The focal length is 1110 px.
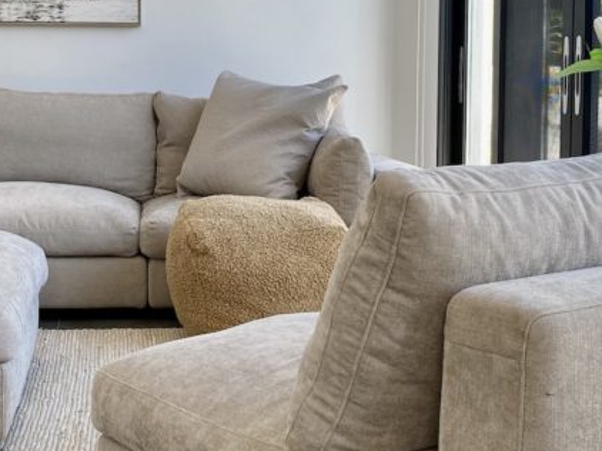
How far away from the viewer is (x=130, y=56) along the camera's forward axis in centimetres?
510

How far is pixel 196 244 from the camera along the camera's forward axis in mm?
3580

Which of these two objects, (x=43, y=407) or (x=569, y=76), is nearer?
(x=43, y=407)

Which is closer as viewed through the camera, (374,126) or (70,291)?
(70,291)

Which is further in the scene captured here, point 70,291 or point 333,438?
point 70,291

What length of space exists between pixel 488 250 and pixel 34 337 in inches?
74.8

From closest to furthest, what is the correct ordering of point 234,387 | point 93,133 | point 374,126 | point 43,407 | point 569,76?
point 234,387 < point 43,407 < point 569,76 < point 93,133 < point 374,126

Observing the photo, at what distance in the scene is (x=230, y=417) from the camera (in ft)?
5.94

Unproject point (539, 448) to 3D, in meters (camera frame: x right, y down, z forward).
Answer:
(0.27, 0.26, 1.35)

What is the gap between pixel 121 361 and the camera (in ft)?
6.93

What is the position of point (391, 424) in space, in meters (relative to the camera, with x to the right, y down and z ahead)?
(0.12, 0.28, 1.59)

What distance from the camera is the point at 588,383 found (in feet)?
4.48

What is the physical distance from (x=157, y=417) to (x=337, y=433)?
1.45ft

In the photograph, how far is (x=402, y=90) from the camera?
5.35m

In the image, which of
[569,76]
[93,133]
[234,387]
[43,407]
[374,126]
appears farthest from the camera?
[374,126]

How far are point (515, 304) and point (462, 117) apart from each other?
378 centimetres

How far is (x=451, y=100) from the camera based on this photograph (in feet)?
16.9

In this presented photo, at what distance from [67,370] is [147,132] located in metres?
1.55

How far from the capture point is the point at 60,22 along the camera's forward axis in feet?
16.3

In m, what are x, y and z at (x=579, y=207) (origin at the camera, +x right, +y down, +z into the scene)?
(0.38, -0.03, 1.59)

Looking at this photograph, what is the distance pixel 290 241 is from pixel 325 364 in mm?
1995

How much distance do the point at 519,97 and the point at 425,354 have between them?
2.89 m

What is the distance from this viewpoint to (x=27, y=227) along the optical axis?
3996mm
